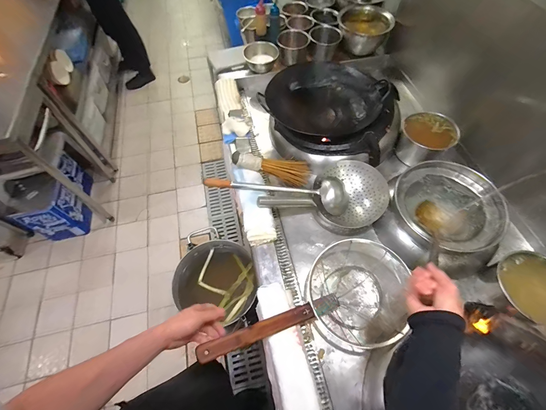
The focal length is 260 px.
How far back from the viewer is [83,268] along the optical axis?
158.2cm

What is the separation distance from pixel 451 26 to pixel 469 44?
0.121 m

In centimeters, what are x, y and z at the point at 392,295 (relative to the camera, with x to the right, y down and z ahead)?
(35.6, 27.0, 77.5)

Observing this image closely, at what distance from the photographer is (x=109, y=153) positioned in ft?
6.332

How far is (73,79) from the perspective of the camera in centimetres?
177.1

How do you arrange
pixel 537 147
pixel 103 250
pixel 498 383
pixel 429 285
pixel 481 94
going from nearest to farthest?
pixel 429 285 < pixel 498 383 < pixel 537 147 < pixel 481 94 < pixel 103 250

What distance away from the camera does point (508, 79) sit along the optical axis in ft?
3.690

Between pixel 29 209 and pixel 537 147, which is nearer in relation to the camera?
pixel 537 147

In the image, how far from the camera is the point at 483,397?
61.6 centimetres

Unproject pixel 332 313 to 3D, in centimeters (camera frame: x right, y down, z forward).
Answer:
(17.8, 32.7, 78.6)

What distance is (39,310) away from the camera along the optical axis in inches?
57.29

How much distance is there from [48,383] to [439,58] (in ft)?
5.883

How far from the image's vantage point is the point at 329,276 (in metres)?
0.844

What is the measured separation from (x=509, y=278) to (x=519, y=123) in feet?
2.358

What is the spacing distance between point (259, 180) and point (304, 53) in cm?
79.6

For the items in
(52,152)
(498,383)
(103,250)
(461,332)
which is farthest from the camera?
(103,250)

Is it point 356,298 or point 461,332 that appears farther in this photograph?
point 356,298

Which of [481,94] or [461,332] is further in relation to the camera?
[481,94]

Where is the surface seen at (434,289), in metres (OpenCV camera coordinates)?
(0.287, 0.150, 0.463)

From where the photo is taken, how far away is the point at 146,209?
1789 mm

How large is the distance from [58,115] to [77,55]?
0.631 metres

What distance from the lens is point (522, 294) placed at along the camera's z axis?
73.9 cm

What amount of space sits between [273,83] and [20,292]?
1822mm
